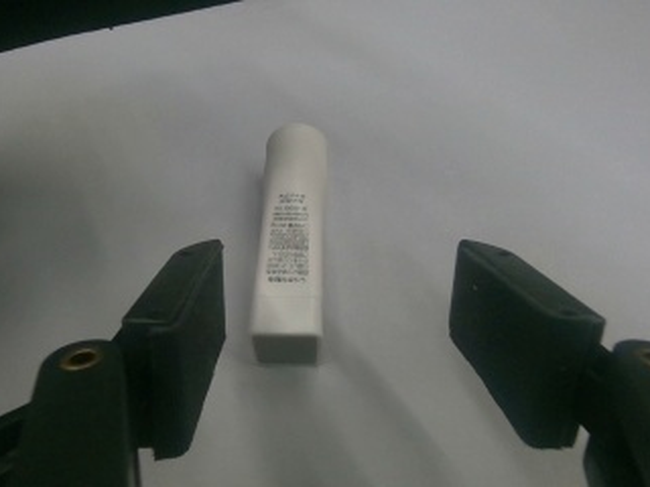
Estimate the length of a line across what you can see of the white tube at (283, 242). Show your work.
True span ≈ 1.9 cm
Opposite edges: (261, 242), (322, 244)
Span in the image = √((322 - 261)² + (244 - 242)²) = 61 px
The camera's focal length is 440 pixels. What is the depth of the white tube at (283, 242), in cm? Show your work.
Depth = focal length · true span / span in the image = 440 · 1.9 / 61 = 13.7 cm
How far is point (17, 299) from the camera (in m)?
0.146
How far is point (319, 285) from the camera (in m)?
0.128
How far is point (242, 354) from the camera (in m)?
0.133
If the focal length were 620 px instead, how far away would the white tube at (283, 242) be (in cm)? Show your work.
Depth = focal length · true span / span in the image = 620 · 1.9 / 61 = 19.3 cm
